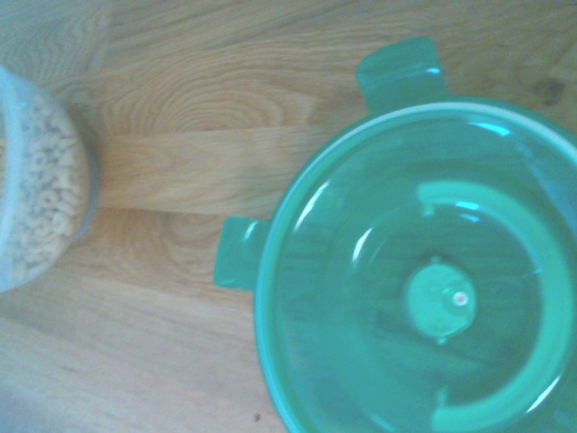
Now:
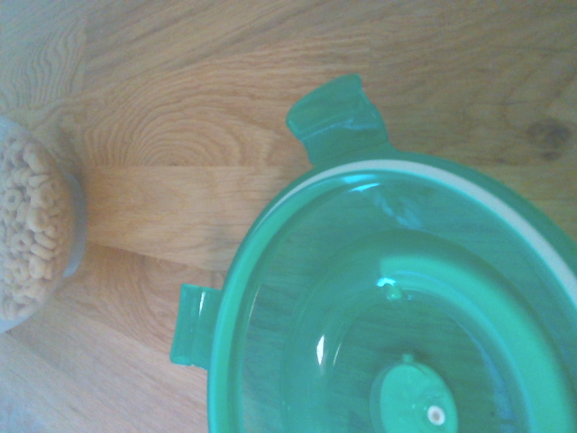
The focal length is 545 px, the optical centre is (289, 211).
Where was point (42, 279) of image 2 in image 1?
[63, 235]
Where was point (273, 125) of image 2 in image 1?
[316, 92]
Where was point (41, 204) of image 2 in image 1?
[72, 163]
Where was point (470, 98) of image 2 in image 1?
[493, 65]
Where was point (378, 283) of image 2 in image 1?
[413, 204]
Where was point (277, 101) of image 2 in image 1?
[321, 72]
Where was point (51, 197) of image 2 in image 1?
[80, 158]
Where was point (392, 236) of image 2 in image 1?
[428, 168]
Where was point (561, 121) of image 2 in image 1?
[561, 79]
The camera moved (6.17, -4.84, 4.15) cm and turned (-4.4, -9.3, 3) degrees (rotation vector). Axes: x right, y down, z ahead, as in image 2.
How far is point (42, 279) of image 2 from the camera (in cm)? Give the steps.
Match in image 1: (63, 235)
Lens distortion: small
With the camera's turn undone = (63, 235) rotated by (4.4, 9.3, -3) degrees = (162, 202)
Disparity in x = 162 − 42 = 120 px
Pixels from centre = 162 − 289 = -127 px
Depth = (focal length × move right − pixels from centre × move ahead) ÷ disparity = (545 × 6.17 − (-127) × 4.15) ÷ 120 = (3362.65 − (-527.05)) ÷ 120 = 3889.7 ÷ 120 = 32.4 cm
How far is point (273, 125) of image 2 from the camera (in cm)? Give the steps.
Match in image 1: (316, 92)
Lens distortion: small
With the camera's turn undone = (316, 92) rotated by (4.4, 9.3, -3) degrees = (400, 41)
Disparity in x = 400 − 273 = 127 px
Pixels from centre = 400 − 289 = 111 px
Depth = (focal length × move right − pixels from centre × move ahead) ÷ disparity = (545 × 6.17 − 111 × 4.15) ÷ 127 = (3362.65 − 460.65) ÷ 127 = 2902 ÷ 127 = 22.9 cm
